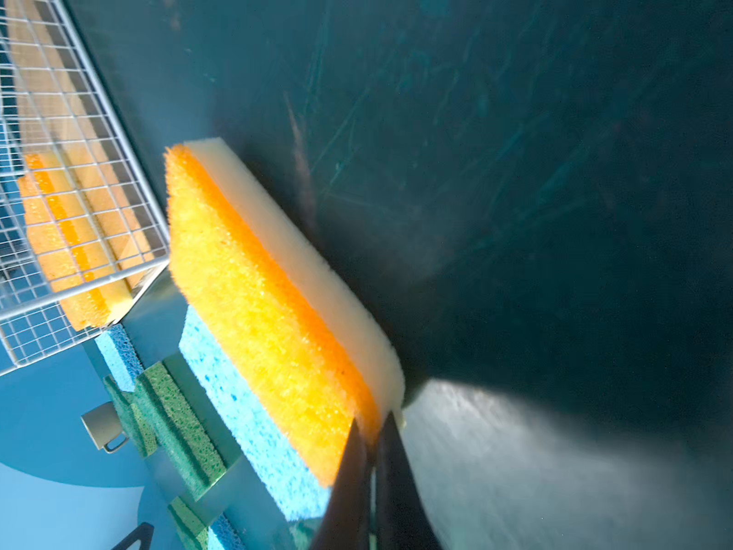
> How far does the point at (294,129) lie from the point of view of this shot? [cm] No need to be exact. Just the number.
10
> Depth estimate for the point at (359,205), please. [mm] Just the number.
93
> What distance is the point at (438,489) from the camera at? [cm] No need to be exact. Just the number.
12
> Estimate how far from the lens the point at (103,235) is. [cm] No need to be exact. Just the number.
19
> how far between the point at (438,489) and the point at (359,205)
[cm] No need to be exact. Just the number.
10
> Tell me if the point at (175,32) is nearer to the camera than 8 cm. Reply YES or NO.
NO
